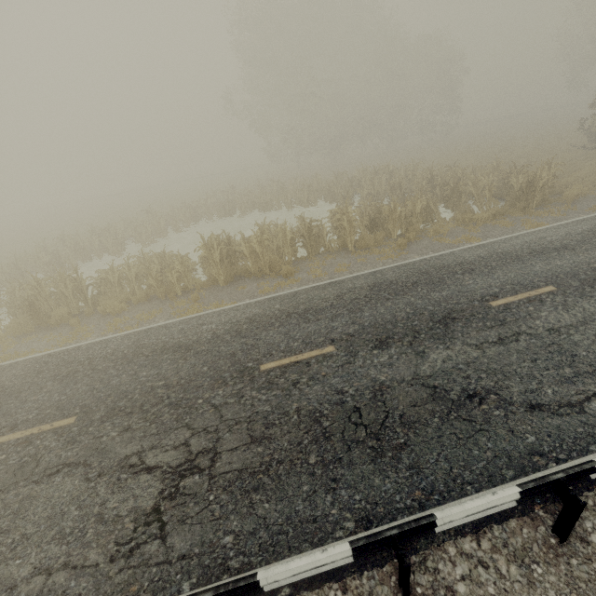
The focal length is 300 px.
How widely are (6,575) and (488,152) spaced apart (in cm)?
3430

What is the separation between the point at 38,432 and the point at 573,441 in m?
9.72

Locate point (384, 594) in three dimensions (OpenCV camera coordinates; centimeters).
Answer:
(100, 344, 345)

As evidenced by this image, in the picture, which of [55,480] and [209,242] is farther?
[209,242]

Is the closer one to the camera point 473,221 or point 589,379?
point 589,379

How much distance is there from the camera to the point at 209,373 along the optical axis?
6949 mm

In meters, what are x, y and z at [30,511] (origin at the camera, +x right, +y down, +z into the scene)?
(-4.33, 3.46, 4.82)

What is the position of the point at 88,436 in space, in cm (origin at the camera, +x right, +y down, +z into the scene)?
(-420, 276, 595)

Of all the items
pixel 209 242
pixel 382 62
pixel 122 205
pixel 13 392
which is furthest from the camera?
pixel 122 205

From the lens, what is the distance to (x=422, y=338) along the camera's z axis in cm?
675

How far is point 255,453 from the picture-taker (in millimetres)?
5031

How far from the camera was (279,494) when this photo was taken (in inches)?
174

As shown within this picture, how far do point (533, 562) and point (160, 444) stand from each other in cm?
566

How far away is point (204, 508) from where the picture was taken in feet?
14.5

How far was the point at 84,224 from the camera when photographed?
98.8 ft

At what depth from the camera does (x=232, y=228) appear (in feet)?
75.2

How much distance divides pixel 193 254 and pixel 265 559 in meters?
17.4

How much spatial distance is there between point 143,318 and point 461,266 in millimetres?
10730

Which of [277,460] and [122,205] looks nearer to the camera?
[277,460]

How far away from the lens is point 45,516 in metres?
4.72

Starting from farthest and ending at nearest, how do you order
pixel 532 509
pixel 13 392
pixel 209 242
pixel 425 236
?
pixel 425 236 → pixel 209 242 → pixel 13 392 → pixel 532 509
